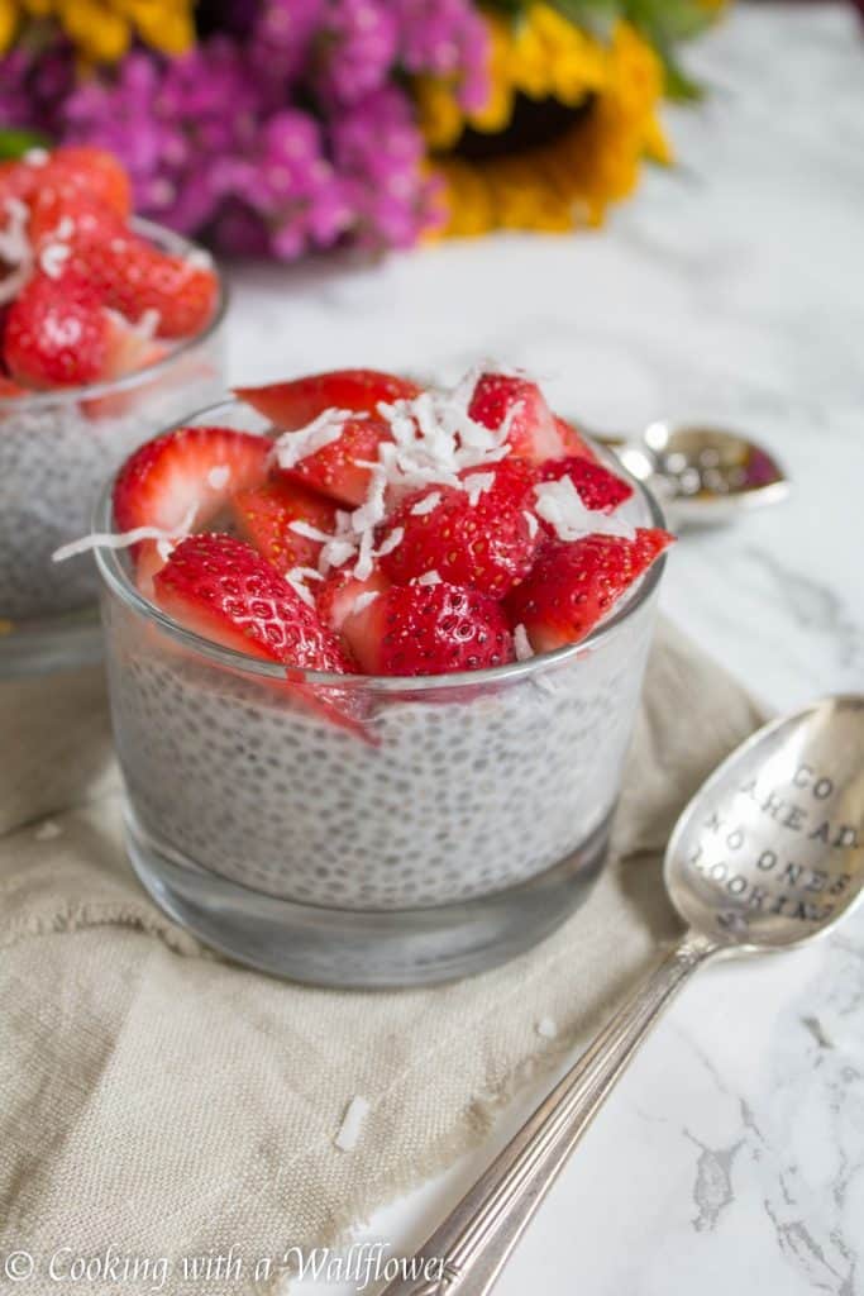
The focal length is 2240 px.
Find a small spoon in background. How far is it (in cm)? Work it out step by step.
Pixel: (701, 472)
Endpoints: (577, 425), (787, 492)
Span in pixels = √((787 − 577)² + (492 − 425)²) = 220 px
Real span ≈ 4.8 cm
Depth = focal length × real span ÷ span in pixels = 2240 × 4.8 ÷ 220 = 48.9 cm
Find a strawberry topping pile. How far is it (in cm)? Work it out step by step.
Pixel: (382, 525)
Endpoints: (118, 522), (669, 537)
Span in pixels = √((669 − 118)² + (537 − 522)²) = 551 px
Real span ≈ 8.4 cm
Depth = focal length × real span ÷ span in pixels = 2240 × 8.4 ÷ 551 = 34.1 cm
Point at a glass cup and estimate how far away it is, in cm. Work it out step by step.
Pixel: (371, 792)
Endpoints: (127, 781), (614, 797)
Span in pixels = √((614 − 127)² + (797 − 781)²) = 487 px
Real span ≈ 7.3 cm
Depth = focal length × real span ÷ span in pixels = 2240 × 7.3 ÷ 487 = 33.6 cm
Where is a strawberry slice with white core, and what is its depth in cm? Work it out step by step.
Pixel: (257, 618)
Endpoints: (173, 551), (373, 738)
Span in pixels = √((373 − 173)² + (738 − 551)²) = 274 px
Real span ≈ 4.0 cm
Depth = focal length × real span ÷ span in pixels = 2240 × 4.0 ÷ 274 = 32.7 cm
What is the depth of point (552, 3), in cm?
56.2
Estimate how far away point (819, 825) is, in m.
0.371
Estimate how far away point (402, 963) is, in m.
0.350
